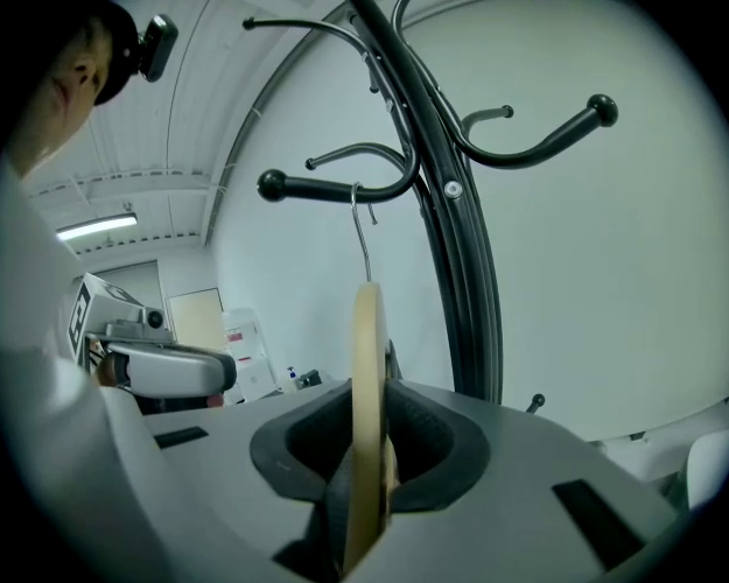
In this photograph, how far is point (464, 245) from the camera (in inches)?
4.71

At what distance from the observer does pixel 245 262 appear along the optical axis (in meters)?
1.29

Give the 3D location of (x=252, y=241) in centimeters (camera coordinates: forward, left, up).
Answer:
(112.7, 80.7, 35.6)

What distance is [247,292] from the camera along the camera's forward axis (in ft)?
4.50

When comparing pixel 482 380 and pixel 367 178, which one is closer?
pixel 482 380

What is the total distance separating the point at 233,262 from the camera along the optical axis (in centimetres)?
155.3

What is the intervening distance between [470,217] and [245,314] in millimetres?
1608

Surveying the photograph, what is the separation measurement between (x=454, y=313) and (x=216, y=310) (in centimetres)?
359.8

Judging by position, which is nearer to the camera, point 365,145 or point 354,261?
point 365,145

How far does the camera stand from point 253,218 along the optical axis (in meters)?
1.06

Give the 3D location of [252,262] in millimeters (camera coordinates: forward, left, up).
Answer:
(1179, 832, 212)

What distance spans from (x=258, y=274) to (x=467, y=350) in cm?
131.4

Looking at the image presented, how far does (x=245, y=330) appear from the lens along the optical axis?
1.27 meters

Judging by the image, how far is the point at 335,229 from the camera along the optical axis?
608 mm

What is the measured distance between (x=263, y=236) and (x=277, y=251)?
21.8 centimetres

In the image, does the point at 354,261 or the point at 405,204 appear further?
the point at 354,261

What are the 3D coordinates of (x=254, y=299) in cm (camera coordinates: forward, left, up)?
(127.3, 87.0, -6.1)

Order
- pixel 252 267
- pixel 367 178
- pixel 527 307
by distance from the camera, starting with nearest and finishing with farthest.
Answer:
pixel 527 307 → pixel 367 178 → pixel 252 267

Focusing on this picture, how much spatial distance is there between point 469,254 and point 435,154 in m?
0.08

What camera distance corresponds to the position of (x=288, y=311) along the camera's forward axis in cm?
92.6

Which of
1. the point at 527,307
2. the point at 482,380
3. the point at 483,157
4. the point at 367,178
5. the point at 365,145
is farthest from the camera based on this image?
the point at 367,178

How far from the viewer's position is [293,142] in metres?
0.68

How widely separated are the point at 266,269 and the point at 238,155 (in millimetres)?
1297
